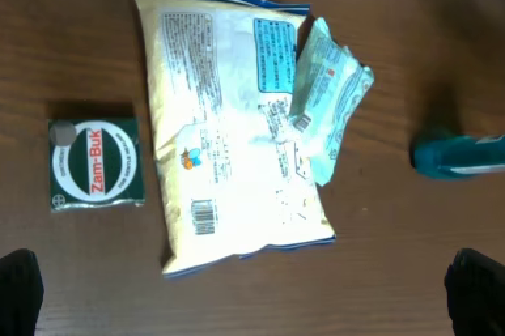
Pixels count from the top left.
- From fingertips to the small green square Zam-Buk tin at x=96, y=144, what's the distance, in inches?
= 8.8
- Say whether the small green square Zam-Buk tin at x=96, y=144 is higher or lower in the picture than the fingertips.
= higher
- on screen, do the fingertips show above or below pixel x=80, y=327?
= above
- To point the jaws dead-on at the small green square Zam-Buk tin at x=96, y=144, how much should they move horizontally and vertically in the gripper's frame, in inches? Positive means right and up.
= [-3.9, -2.7]
